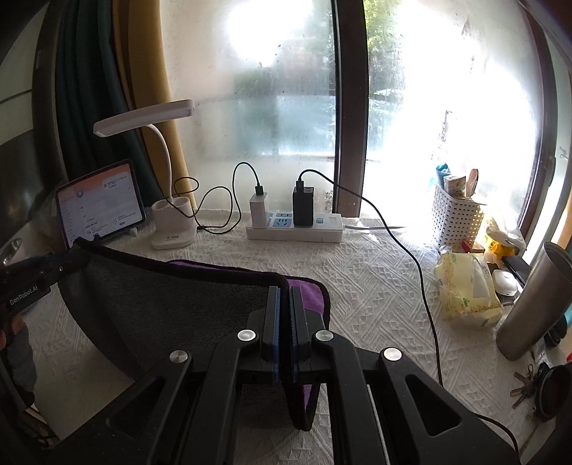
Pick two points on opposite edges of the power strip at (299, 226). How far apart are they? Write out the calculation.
Real span ≈ 18.7 cm
Edges: (246, 225), (343, 228)
Span in the image = √((343 − 246)² + (228 − 225)²) = 97 px
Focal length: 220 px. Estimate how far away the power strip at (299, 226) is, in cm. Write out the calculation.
Distance = focal length × real span ÷ span in the image = 220 × 18.7 ÷ 97 = 42.4 cm
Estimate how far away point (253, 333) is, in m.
0.077
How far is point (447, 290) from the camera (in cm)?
23.1
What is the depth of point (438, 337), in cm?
21.3
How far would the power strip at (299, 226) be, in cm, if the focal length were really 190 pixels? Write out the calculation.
Distance = focal length × real span ÷ span in the image = 190 × 18.7 ÷ 97 = 36.6 cm
